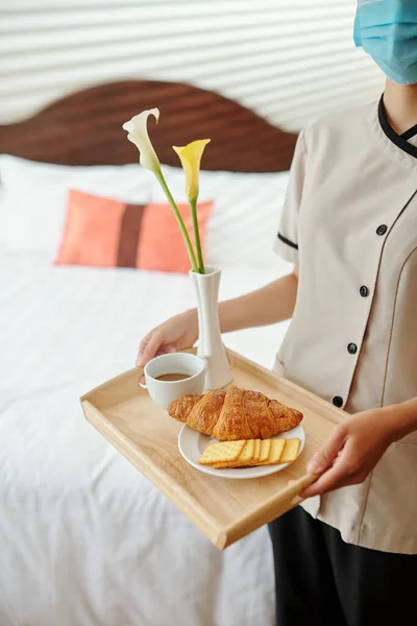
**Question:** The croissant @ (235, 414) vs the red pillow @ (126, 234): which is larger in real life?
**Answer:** The bigger one is the red pillow.

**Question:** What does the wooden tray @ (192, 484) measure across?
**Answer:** I'd estimate 0.30 m.

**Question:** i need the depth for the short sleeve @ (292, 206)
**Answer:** Approximately 1.36 m.

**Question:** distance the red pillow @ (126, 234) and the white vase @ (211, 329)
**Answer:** The distance is about 1.23 m.

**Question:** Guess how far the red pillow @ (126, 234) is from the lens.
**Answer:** The red pillow @ (126, 234) sits about 2.47 m away.

